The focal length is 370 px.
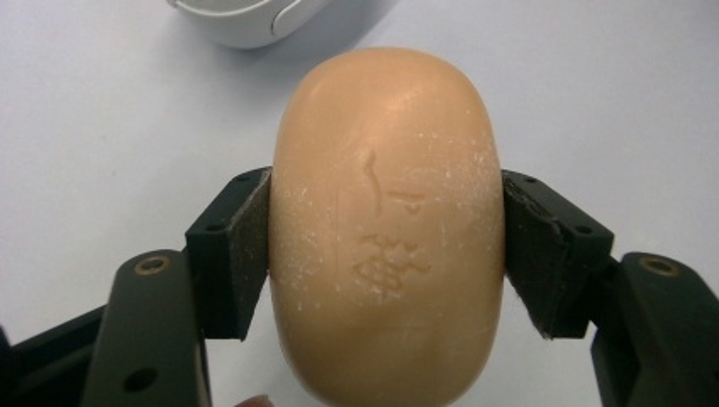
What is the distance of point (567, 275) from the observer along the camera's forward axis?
0.237 feet

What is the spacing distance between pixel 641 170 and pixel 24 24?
368 millimetres

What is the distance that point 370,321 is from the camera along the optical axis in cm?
7.6

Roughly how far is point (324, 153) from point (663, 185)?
224 millimetres

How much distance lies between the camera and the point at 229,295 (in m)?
0.07

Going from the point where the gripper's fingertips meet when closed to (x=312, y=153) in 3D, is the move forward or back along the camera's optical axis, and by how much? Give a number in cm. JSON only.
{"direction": "back", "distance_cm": 2.6}

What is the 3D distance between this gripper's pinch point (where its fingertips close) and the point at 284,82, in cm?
13.3

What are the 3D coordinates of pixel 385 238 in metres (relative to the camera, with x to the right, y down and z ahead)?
(0.005, 0.007, 0.076)

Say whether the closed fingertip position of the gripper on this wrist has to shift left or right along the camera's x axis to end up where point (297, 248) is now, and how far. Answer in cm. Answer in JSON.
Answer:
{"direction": "left", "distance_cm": 1.8}

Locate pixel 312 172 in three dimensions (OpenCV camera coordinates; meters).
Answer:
(-0.010, -0.007, 0.081)

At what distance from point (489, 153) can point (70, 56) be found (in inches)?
9.60

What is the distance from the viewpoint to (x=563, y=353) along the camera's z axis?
188 millimetres

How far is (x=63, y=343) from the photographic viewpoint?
0.07 metres

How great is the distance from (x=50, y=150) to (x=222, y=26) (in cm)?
12.0

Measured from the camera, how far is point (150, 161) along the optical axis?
0.20 metres

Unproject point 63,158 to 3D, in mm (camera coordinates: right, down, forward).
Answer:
(-160, -24, 197)

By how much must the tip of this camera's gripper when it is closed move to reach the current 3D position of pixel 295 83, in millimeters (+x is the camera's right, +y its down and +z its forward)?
(-42, -65, 105)

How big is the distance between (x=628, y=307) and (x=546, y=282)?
1.6 cm

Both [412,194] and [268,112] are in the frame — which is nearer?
[412,194]

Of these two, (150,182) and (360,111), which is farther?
(150,182)

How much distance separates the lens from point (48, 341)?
0.212 feet

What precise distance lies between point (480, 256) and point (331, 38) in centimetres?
18.3

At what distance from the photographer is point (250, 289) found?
3.22 inches

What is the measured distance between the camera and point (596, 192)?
20.7 centimetres
